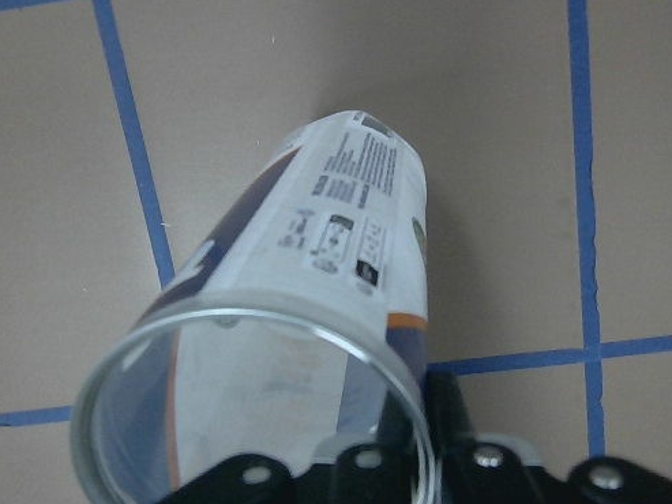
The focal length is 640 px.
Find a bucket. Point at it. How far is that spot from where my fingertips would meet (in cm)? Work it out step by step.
Where the fingertips would meet: at (419, 409), depth ≈ 15.9 cm
Bucket: at (278, 349), depth ≈ 21.5 cm
Ahead = object depth − fingertip depth = 21.5 − 15.9 = 5.6 cm
Right of the fingertips ≈ -4.4 cm
Down from the fingertips ≈ -0.7 cm
Distance = √(ahead² + right² + down²) = √(5.6² + (-4.4)² + (-0.7)²) = 7.2 cm
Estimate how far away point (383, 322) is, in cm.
15.2
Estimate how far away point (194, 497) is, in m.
0.101
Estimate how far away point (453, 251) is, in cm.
35.9
